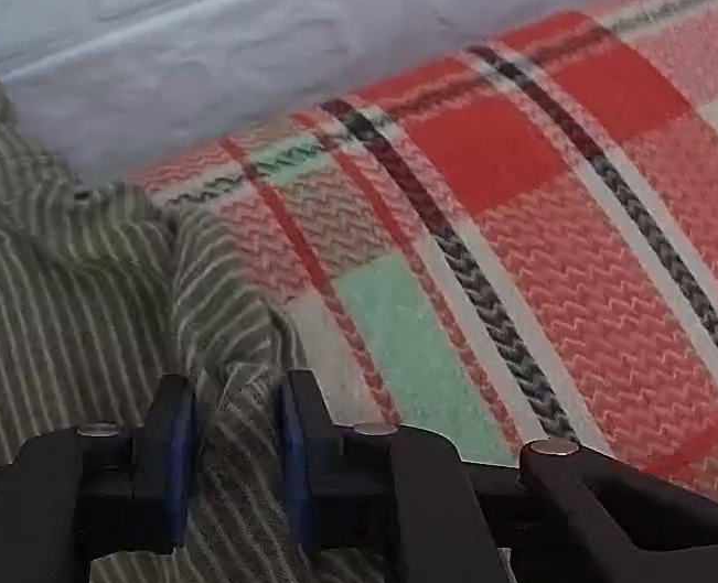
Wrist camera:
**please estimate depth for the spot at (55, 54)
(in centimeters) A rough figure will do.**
21 centimeters.

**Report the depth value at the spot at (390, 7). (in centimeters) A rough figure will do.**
26 centimeters.

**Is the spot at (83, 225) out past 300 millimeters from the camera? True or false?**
False.

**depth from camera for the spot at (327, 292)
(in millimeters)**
198 millimeters.

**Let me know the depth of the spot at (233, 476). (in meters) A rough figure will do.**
0.14 meters.

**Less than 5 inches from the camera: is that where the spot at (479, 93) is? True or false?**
False.

